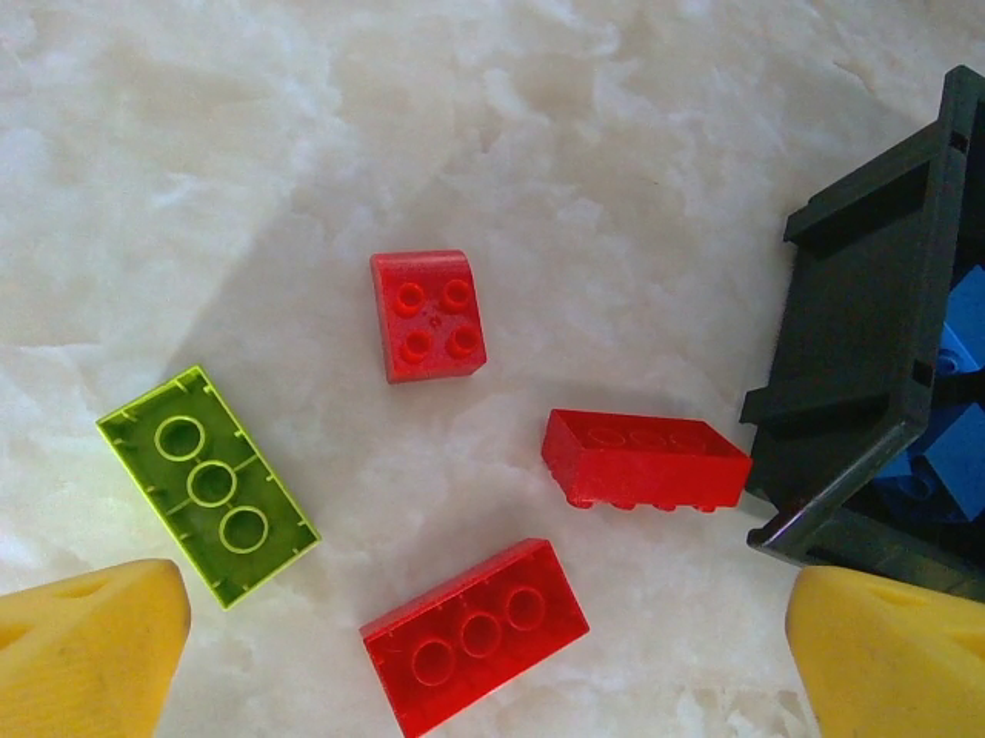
Question: How much distance separates the camera from the small square red brick near (428, 314)? A rough figure will do.
Answer: 8in.

Question: depth check: the longer red brick near (476, 635) vs the black plastic bin, which is farther
Answer: The black plastic bin.

Question: Tell me the distance between the longer red brick near (476, 635) and the lime green studded brick near (208, 483). A rough figure will do.
Answer: 4in.

